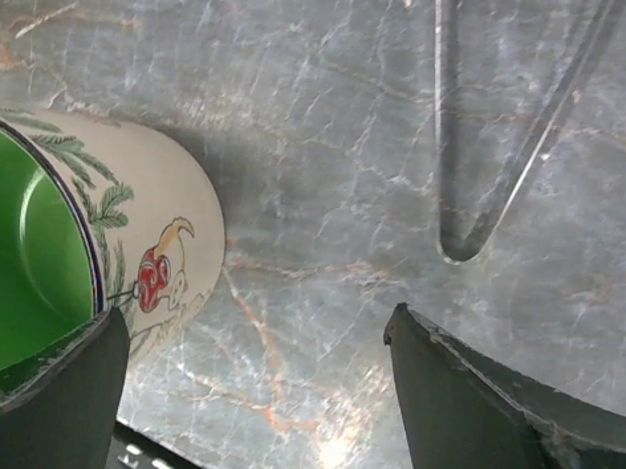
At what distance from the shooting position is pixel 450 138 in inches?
9.15

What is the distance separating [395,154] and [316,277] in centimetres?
6.1

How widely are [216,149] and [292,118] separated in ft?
0.115

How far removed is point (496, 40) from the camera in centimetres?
22.5

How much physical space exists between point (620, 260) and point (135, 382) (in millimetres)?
214

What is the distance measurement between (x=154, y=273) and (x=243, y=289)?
7.8 centimetres

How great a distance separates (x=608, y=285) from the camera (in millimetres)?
232

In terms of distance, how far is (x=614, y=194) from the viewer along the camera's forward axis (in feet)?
0.745

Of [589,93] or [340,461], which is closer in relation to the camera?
[589,93]

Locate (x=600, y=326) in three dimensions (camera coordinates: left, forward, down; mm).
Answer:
(-113, 234, 37)

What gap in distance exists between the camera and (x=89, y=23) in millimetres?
246

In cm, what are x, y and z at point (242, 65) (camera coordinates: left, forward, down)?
(3.0, 23.9, -7.0)

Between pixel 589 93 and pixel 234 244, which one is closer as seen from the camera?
pixel 589 93

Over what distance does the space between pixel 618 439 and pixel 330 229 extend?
0.582 ft

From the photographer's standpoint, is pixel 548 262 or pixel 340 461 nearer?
pixel 548 262

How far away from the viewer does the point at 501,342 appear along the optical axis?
0.788 feet

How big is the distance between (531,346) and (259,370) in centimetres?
11.5

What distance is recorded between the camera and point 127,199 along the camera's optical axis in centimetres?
16.8

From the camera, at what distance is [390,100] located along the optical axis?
23.3cm

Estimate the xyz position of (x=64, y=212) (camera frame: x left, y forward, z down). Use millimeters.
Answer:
(101, 225, -9)

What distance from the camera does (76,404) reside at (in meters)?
0.104
